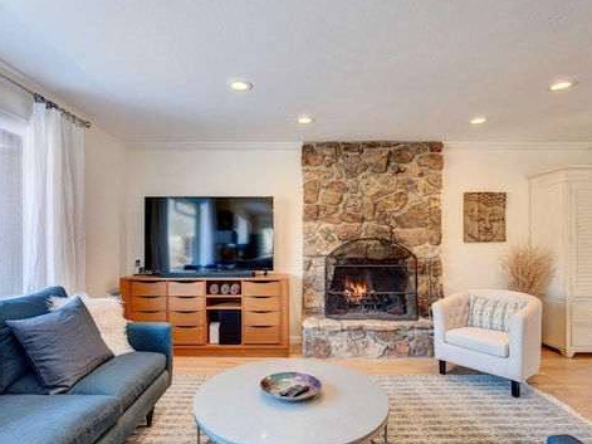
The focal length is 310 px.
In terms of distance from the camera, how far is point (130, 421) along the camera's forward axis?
1.59 metres

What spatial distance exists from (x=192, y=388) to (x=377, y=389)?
5.35 ft

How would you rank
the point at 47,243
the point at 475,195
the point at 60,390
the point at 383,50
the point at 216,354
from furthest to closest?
the point at 475,195, the point at 216,354, the point at 47,243, the point at 383,50, the point at 60,390

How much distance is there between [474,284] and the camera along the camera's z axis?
3.83 metres

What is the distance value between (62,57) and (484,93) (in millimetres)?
2974

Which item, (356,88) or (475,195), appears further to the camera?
(475,195)

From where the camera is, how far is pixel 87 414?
1331 mm

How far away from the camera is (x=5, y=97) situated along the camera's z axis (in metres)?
2.18

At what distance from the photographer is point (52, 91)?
2.47 metres

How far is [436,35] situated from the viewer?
181 cm

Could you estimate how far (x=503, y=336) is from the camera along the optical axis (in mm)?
2657

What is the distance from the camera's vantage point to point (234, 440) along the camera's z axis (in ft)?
4.00

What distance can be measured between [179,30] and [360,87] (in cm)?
129

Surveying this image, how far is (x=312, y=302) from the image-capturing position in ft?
12.2

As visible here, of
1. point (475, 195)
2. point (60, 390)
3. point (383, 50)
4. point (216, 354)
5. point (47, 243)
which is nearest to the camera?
point (60, 390)

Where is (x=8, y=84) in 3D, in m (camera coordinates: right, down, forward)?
(-2.01, -0.95, 2.18)

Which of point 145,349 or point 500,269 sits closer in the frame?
point 145,349

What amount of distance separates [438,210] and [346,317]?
1680 millimetres

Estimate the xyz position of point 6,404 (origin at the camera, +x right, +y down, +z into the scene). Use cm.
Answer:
(-137, 87, 139)

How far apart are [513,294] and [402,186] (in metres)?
1.59

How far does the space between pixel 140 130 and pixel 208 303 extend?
200cm

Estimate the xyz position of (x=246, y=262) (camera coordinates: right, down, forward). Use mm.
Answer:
(-578, 479, 3589)

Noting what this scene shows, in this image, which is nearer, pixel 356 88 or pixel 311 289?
pixel 356 88
